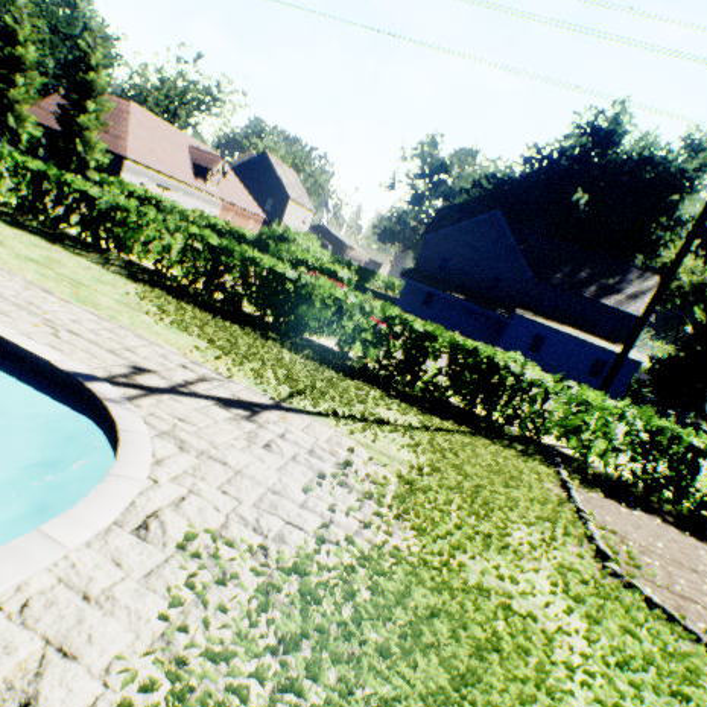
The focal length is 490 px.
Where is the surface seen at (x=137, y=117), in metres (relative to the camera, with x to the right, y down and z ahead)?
(-18.21, -19.52, 41.55)

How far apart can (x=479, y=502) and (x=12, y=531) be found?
6.74m

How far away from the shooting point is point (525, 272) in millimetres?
46174

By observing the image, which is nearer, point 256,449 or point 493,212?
point 256,449

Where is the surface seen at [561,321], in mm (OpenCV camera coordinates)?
(18071, -2528, 44690)

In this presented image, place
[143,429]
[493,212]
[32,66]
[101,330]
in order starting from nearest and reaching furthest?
1. [143,429]
2. [101,330]
3. [32,66]
4. [493,212]

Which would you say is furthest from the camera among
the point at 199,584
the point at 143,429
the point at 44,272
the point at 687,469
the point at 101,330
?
the point at 687,469

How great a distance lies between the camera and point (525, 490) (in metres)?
8.41

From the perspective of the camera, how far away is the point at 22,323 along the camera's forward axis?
6.84 meters

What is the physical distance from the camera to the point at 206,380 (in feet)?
24.8

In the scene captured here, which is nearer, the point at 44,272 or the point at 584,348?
the point at 44,272

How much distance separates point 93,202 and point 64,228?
228 cm

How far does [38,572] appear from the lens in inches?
114

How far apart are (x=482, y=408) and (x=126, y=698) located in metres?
10.7

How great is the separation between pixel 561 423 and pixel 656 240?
4810 centimetres

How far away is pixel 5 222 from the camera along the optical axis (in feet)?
44.5

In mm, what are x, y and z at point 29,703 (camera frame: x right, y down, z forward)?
(-1605, 1734, 2137)

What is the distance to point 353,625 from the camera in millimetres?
3539

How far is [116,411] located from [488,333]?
44.7 meters

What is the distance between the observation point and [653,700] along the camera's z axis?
4258mm

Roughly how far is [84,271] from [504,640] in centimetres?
1171

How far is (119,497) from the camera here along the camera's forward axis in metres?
3.87

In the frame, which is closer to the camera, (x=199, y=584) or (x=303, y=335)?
(x=199, y=584)
